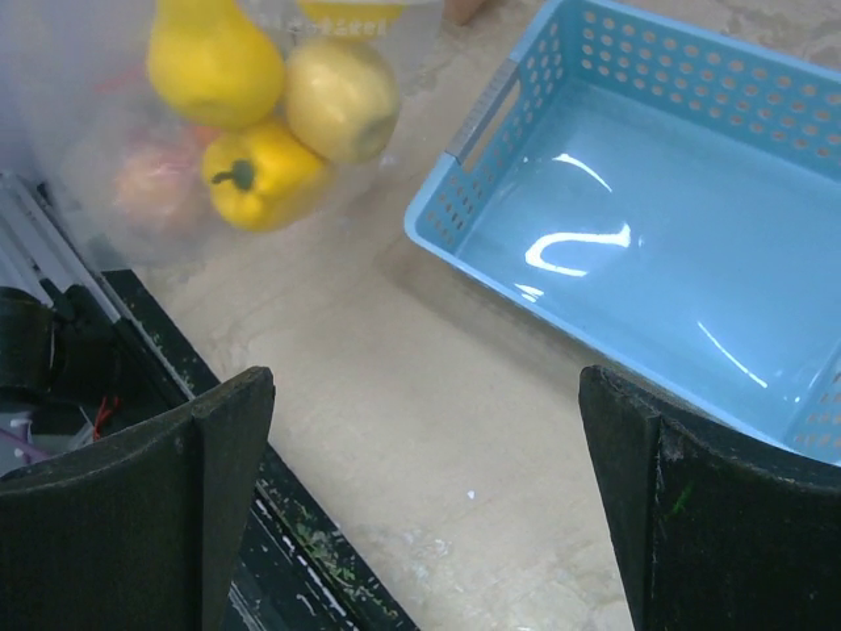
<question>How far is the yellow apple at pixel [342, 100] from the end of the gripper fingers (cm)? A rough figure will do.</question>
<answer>about 22 cm</answer>
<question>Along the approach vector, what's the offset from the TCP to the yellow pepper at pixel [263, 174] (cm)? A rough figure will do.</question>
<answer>about 19 cm</answer>
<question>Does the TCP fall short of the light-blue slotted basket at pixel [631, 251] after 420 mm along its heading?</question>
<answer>no</answer>
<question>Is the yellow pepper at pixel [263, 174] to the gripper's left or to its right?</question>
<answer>left</answer>
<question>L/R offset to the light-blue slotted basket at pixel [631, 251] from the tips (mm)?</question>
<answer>right by 153 mm</answer>
